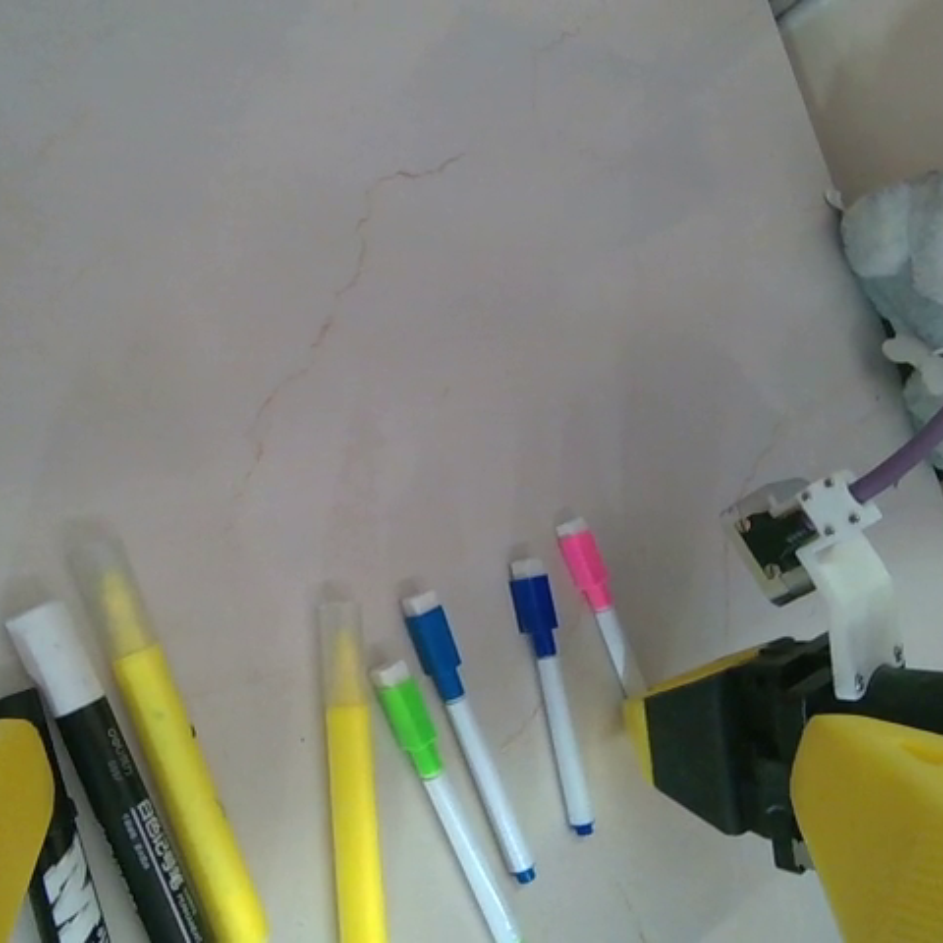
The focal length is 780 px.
To help a person at the camera spot the blue-capped pen @ [537, 604], should I tell them it's left or right of the black marker @ [103, 786]?
=> right
If some code reports x(the black marker @ [103, 786]) < x(the green cap @ [409, 718]) for this photo, which way across the image, left or right, does its x-axis run?
=> right
If the gripper always grabs whichever remaining object is closest to the camera, would it grab the pink cap @ [582, 564] earlier than the black marker @ [103, 786]?
=> no
To help a person at the camera spot the green cap @ [409, 718], should I tell them it's right or left of the pink cap @ [582, 564]?
=> left
